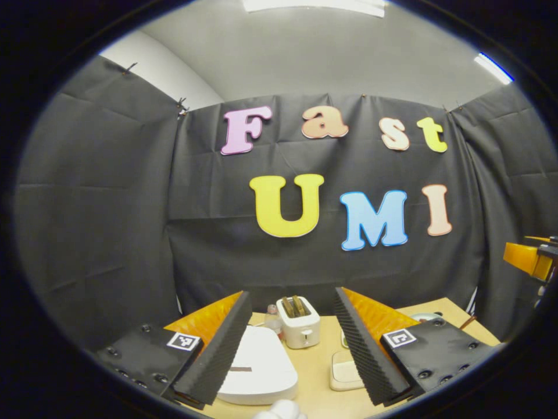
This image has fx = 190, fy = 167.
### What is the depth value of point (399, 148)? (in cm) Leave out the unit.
85.0

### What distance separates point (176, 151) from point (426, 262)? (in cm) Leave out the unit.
173.8

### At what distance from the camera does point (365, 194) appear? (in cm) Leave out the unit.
86.4

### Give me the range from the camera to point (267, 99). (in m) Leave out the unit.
1.041

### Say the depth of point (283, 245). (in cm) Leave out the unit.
90.6

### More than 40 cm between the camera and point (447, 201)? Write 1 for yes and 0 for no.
1

